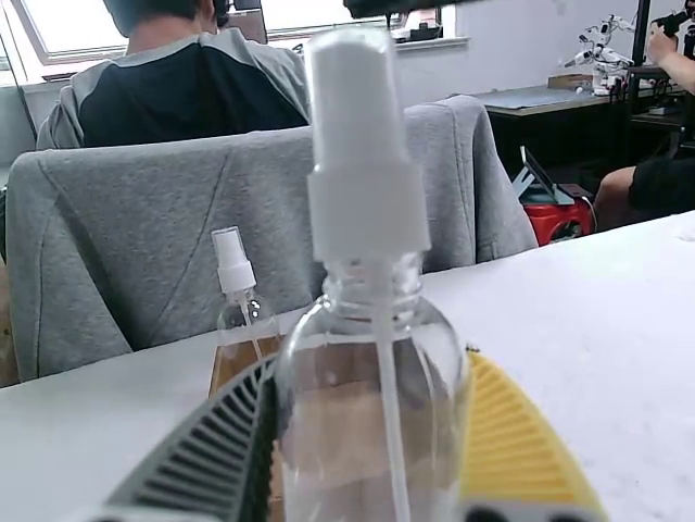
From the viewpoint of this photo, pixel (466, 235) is 55 cm away.
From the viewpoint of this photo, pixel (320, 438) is 10 cm away.
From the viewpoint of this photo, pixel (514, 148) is 186 cm away.
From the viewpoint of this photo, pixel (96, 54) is 169 cm away.
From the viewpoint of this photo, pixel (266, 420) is 10 cm away.
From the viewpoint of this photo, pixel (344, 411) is 10 cm away.
